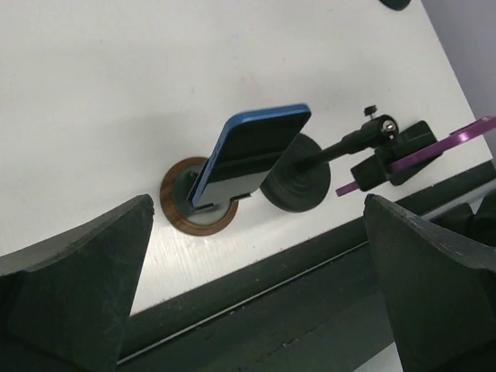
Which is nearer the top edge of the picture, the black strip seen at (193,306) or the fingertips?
the fingertips
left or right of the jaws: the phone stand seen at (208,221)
left
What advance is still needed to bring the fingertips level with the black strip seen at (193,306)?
36 millimetres
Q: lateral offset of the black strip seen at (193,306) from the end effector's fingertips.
72 millimetres to the left
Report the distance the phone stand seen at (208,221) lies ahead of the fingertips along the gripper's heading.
119 millimetres
